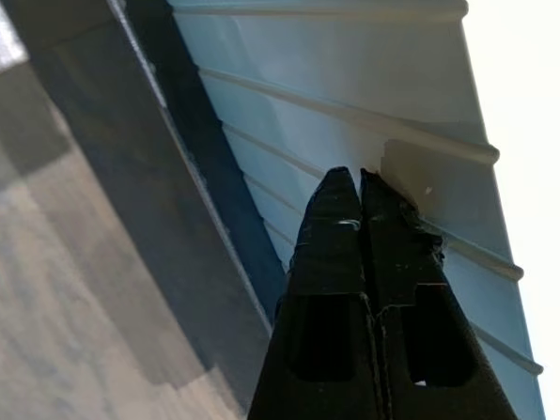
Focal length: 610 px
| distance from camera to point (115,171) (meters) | 0.490 |
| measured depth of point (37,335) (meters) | 0.500 |
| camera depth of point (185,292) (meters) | 0.543 |
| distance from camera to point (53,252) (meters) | 0.487 |
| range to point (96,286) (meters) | 0.509 |
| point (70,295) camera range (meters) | 0.502 |
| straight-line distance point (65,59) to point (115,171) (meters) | 0.092 |
